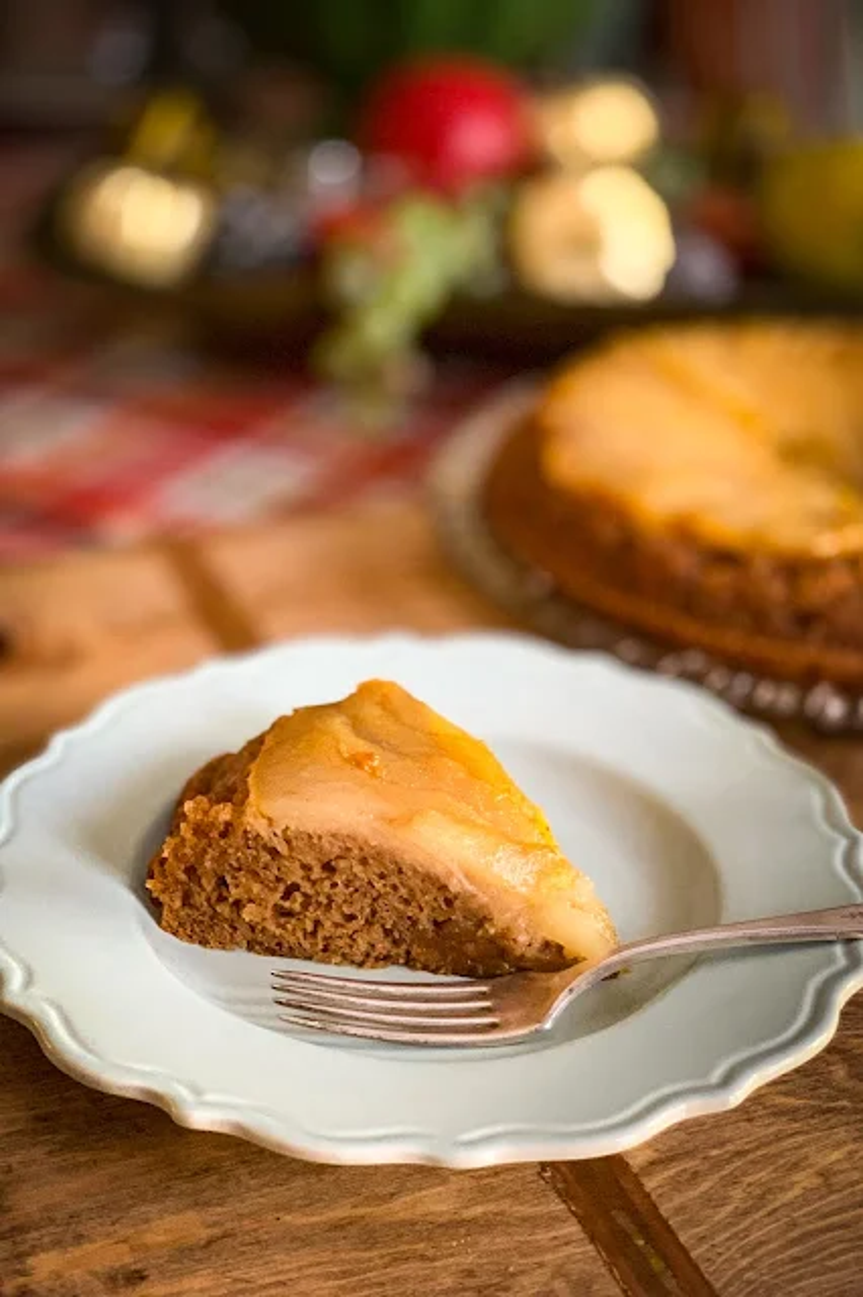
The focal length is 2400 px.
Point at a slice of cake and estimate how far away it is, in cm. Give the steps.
Position in the image: (371, 848)
Endpoints: (177, 819), (590, 884)
Size in the image = √((590 - 177)² + (884 - 819)²) = 418 px
Physical size ≈ 9.0 cm
Distance from the camera = focal length · physical size / size in the image = 2400 · 9.0 / 418 = 51.7 cm
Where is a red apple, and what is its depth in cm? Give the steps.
Position in the image: (448, 122)
Endpoints: (361, 112), (531, 132)
Size in the image = √((531 - 361)² + (132 - 112)²) = 171 px
Physical size ≈ 8.2 cm
Distance from the camera = focal length · physical size / size in the image = 2400 · 8.2 / 171 = 115.1 cm
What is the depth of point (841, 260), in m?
0.951
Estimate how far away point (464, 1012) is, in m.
0.495
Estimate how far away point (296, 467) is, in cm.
92.9
